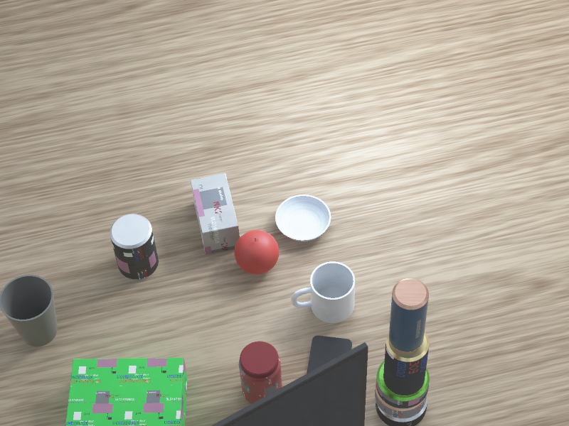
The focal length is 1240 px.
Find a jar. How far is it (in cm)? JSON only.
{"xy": [259, 370], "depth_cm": 199.9}
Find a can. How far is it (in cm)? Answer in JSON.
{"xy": [134, 246], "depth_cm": 215.3}
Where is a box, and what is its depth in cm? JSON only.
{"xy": [215, 213], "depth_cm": 223.3}
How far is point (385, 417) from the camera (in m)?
2.039
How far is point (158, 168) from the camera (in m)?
2.385
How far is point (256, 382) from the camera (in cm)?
201.1
